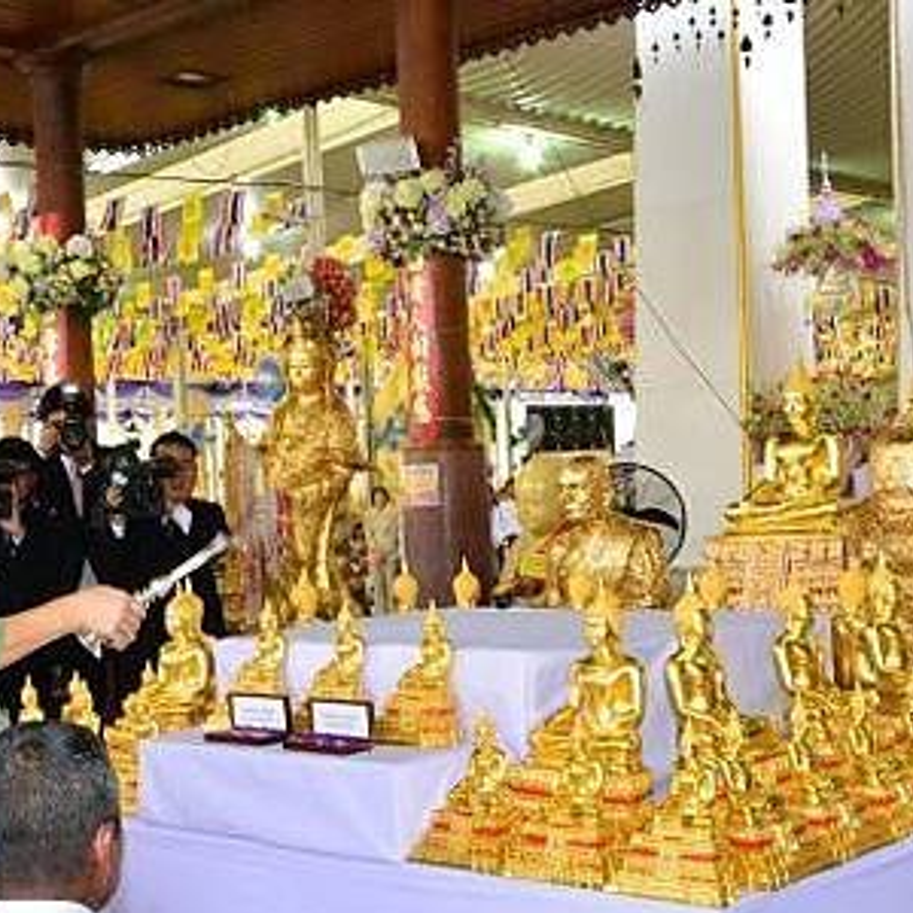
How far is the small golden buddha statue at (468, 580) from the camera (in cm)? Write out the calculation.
Opposite edges: (465, 557), (465, 608)
Real size ≈ 8.1 cm
Size in the image = 608 - 557 = 51 px
Focal length ≈ 1780 px
Depth = focal length · real size / size in the image = 1780 · 8.1 / 51 = 282.7 cm
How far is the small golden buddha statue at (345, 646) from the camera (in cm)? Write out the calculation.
Opposite edges: (345, 601), (344, 700)
Real size ≈ 13.7 cm
Size in the image = √((345 - 344)² + (700 - 601)²) = 99 px
Depth = focal length · real size / size in the image = 1780 · 13.7 / 99 = 246.3 cm
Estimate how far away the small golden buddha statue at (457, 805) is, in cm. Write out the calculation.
Opposite edges: (491, 720), (417, 863)
Real size ≈ 19.1 cm
Size in the image = √((491 - 417)² + (863 - 720)²) = 161 px
Depth = focal length · real size / size in the image = 1780 · 19.1 / 161 = 211.2 cm
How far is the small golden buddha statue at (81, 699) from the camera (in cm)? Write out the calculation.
Opposite edges: (74, 673), (94, 732)
Real size ≈ 9.1 cm
Size in the image = √((94 - 74)² + (732 - 673)²) = 62 px
Depth = focal length · real size / size in the image = 1780 · 9.1 / 62 = 261.3 cm
